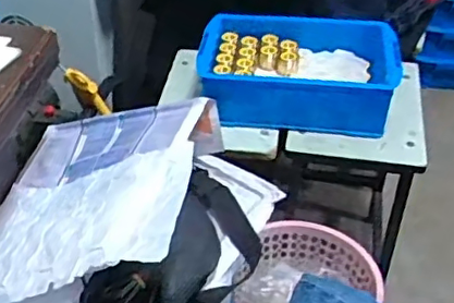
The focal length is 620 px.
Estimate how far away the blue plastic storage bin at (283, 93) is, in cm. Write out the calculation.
Edges: (195, 68), (400, 80)
Real size: about 39.3 cm
Apparent size = sqrt((400 - 195)^2 + (80 - 68)^2) = 205 px
Distance = focal length * real size / apparent size = 620 * 39.3 / 205 = 118.9 cm
